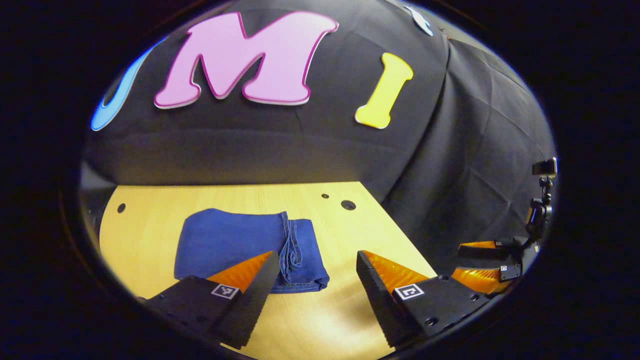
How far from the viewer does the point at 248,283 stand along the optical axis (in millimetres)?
72

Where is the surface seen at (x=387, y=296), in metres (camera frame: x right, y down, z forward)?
(0.036, 0.068, 0.058)

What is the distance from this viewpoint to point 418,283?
0.058 m

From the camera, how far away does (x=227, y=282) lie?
0.221 ft

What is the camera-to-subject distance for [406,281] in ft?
0.223

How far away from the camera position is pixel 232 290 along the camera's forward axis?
0.184ft

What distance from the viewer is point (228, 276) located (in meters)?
0.075

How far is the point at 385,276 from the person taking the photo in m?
0.080

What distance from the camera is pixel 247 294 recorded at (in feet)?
0.201

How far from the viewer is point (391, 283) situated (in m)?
0.070

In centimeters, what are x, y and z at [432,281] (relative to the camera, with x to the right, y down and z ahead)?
(6.3, 6.2, 5.5)

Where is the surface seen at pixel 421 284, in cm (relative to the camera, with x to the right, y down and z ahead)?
(5.5, 6.2, 5.6)
